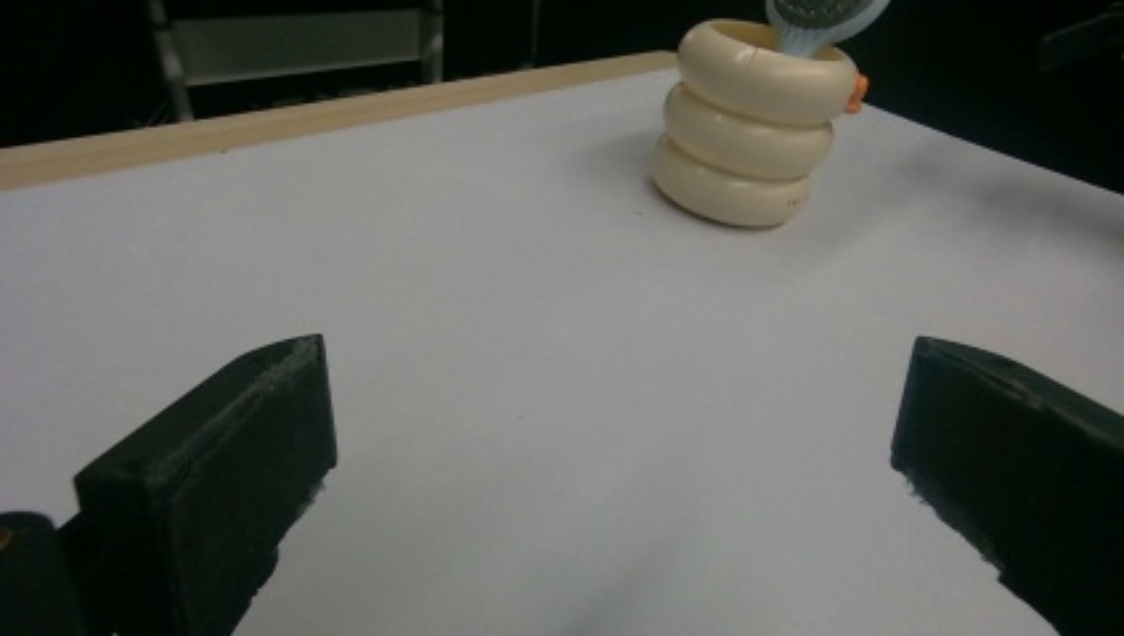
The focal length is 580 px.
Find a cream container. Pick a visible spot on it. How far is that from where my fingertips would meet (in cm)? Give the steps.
Where the fingertips would meet: at (610, 356), depth ≈ 11.4 cm
Cream container: at (754, 102), depth ≈ 30.5 cm
Forward = object depth − fingertip depth = 30.5 − 11.4 = 19.1 cm
Right of the fingertips ≈ 9.3 cm
Down from the fingertips ≈ -12.2 cm
Total distance = √(forward² + right² + down²) = √(19.1² + 9.3² + (-12.2)²) = 24.5 cm
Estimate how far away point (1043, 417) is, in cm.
6.5
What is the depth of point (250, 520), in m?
0.066
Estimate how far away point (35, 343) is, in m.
0.205
